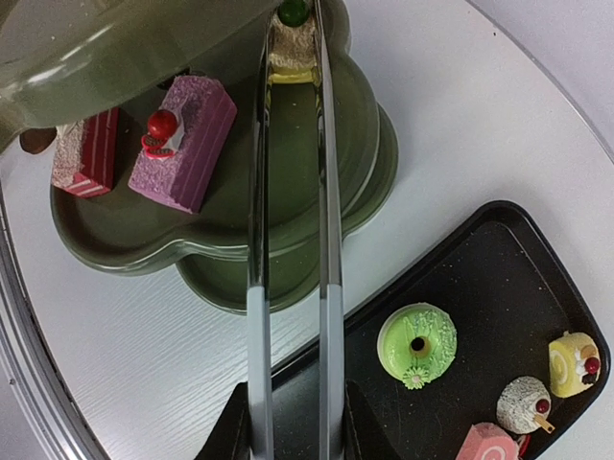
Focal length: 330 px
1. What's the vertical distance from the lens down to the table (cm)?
29.7
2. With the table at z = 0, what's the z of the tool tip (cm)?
19.8
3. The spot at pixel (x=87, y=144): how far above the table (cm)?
16.4
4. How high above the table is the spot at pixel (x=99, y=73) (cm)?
26.0
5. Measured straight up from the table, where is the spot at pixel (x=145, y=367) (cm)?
0.0
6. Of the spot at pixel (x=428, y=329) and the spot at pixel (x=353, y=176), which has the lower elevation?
spot at pixel (x=428, y=329)
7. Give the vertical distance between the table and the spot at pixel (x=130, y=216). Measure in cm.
14.0
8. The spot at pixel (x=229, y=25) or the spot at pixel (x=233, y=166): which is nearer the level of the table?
spot at pixel (x=233, y=166)
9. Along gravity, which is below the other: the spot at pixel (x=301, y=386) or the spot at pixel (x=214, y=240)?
spot at pixel (x=301, y=386)
